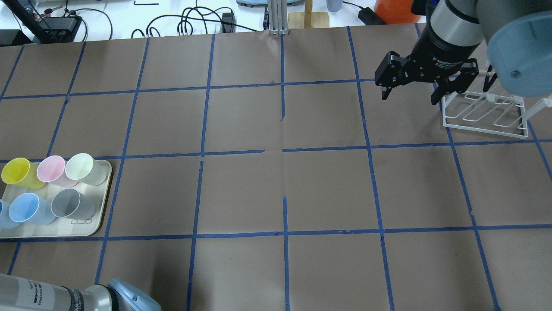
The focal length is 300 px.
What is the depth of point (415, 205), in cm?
79.7
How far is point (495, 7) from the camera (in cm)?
28.5
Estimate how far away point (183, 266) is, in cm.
76.5
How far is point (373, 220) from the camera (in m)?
0.787
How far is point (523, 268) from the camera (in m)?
0.724
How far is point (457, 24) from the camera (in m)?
0.371
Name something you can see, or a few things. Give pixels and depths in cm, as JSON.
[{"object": "black cable bundle", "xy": [225, 18], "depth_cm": 121.5}, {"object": "aluminium frame post", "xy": [278, 9], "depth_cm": 97.1}, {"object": "white wire cup rack", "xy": [497, 114], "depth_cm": 88.8}, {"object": "black power adapter", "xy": [368, 16], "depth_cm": 115.6}, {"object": "blue plastic cup", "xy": [26, 207], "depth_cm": 80.3}, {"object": "pink plastic cup", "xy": [51, 169], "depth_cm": 85.0}]
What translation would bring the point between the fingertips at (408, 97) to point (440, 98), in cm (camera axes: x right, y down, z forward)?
4.5, 0.8, -2.7
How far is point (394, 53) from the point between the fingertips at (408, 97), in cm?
12.0
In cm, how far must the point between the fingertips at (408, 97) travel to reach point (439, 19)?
19.6
